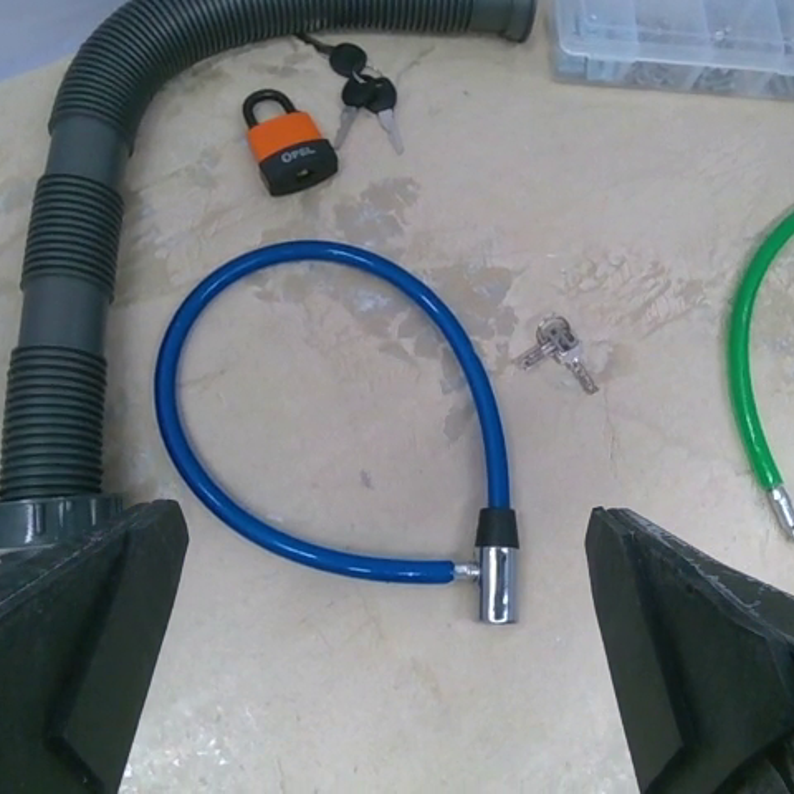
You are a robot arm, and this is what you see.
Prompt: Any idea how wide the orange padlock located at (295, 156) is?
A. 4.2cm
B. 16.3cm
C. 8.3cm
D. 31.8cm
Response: A

